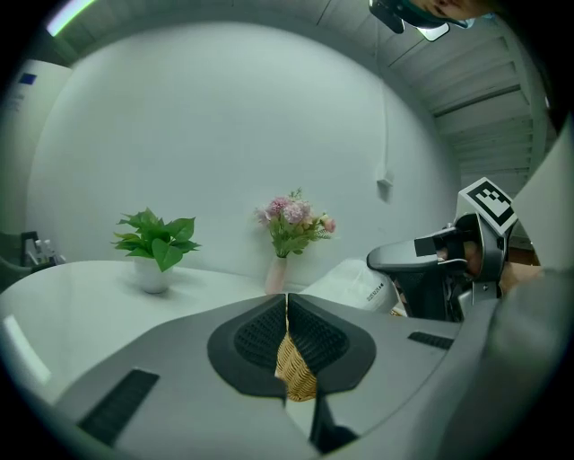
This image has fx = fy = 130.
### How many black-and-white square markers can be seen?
There is one black-and-white square marker.

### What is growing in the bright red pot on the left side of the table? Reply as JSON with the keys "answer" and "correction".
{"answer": "a green leafy plant", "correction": "the pot is white, not bright red"}

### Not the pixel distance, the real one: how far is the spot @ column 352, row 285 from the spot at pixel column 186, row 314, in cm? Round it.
34 cm

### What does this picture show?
A fisheye view over a gripper's dark jaws shows a white table with a leafy potted plant, a vase of flowers and another gripper held at the right, in front of a pale wall.

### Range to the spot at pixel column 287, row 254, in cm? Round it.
43 cm

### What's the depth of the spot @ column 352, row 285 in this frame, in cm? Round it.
15 cm

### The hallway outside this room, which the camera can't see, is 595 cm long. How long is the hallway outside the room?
595 cm long.

